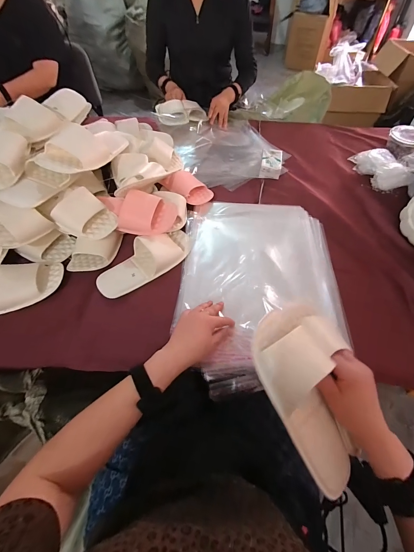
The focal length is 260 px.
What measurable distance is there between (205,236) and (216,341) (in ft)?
0.921

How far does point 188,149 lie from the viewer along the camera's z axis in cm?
97.1

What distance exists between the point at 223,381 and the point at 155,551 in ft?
0.844

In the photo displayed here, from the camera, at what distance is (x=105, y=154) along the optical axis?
0.689 m

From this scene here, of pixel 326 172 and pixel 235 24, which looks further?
pixel 235 24

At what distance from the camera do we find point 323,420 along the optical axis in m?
0.356

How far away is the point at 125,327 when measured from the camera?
56.7 cm

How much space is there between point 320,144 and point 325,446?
1015 millimetres

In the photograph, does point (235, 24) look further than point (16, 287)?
Yes

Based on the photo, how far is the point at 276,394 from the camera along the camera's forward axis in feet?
1.113

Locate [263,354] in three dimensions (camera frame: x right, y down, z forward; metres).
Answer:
(0.076, 0.103, 0.350)

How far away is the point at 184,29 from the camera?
1.012 m

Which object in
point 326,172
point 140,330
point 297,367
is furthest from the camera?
point 326,172

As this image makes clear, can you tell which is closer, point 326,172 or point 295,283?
point 295,283

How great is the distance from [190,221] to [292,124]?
2.469ft

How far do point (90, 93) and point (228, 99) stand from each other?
926 millimetres

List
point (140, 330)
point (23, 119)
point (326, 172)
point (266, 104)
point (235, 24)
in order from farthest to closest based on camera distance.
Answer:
point (266, 104), point (235, 24), point (326, 172), point (23, 119), point (140, 330)

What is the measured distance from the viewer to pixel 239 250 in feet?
2.118

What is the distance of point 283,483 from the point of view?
0.468 meters

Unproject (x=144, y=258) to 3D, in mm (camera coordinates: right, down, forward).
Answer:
(-153, -45, 652)

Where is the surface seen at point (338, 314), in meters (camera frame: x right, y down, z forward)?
(0.280, 0.080, 0.537)

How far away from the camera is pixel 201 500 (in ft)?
1.245

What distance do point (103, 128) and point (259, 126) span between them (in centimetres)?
61.6
